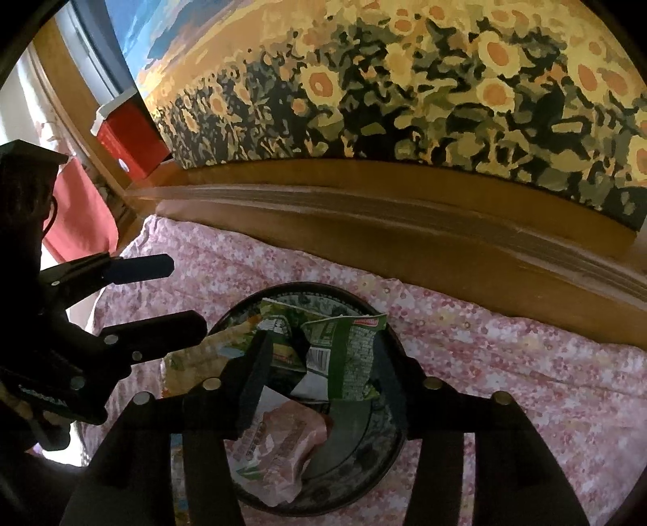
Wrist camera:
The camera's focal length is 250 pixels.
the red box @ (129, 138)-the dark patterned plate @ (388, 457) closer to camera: dark patterned plate
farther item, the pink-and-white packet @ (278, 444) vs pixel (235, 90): pixel (235, 90)
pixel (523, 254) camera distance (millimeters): 92
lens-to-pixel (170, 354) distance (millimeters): 164
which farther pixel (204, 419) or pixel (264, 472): pixel (264, 472)
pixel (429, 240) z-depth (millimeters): 123
